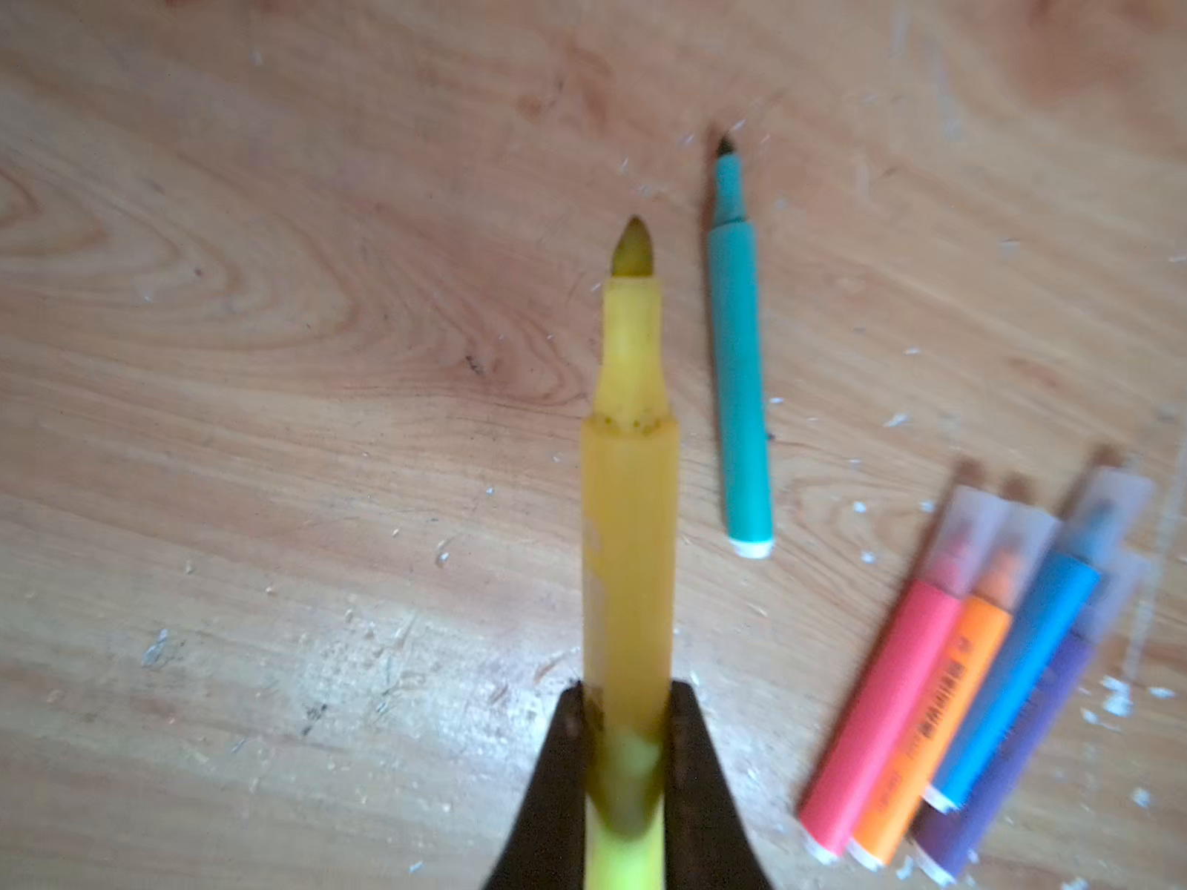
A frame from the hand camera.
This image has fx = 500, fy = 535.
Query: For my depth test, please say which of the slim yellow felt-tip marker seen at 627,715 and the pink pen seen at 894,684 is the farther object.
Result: The pink pen.
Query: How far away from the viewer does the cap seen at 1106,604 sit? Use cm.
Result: About 18.5 cm.
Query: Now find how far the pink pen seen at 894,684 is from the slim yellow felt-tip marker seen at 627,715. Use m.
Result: About 0.141 m.
